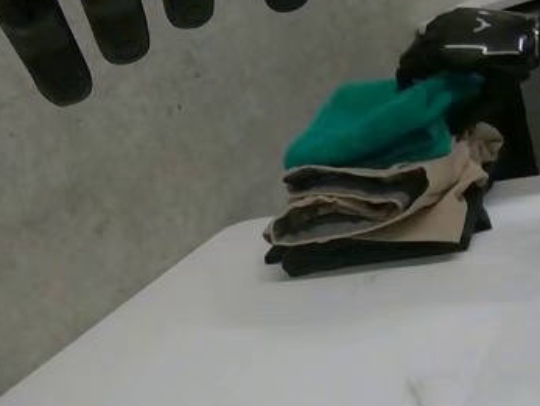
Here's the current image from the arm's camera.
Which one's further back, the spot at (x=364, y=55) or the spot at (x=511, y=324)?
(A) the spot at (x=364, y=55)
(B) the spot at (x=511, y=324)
A
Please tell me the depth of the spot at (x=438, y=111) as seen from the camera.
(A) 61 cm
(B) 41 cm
A
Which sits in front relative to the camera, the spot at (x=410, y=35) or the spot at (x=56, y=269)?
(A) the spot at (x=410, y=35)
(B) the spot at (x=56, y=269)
B
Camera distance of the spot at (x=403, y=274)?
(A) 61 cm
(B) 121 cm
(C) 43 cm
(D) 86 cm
A
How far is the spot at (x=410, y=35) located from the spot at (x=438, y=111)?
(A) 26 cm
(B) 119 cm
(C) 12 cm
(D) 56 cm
B
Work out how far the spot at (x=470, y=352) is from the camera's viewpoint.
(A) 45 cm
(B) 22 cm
A
